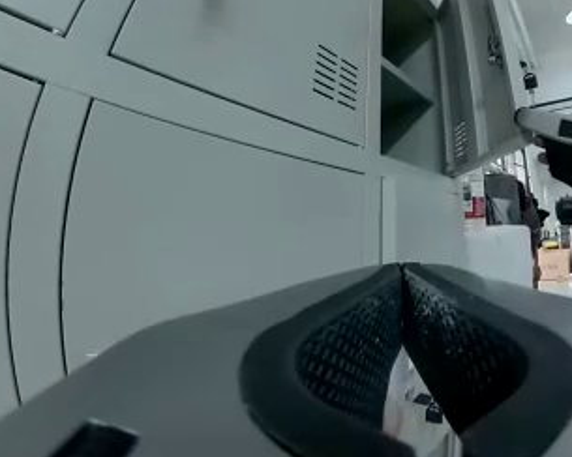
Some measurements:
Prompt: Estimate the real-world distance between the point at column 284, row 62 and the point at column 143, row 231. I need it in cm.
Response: about 18 centimeters

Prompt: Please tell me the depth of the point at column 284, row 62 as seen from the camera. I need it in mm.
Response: about 242 millimeters

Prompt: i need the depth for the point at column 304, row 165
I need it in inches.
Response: about 10 inches

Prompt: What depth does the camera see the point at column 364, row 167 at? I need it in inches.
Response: about 12 inches

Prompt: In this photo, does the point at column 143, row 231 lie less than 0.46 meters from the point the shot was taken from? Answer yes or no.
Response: yes

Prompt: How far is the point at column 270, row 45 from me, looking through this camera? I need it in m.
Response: about 0.23 meters

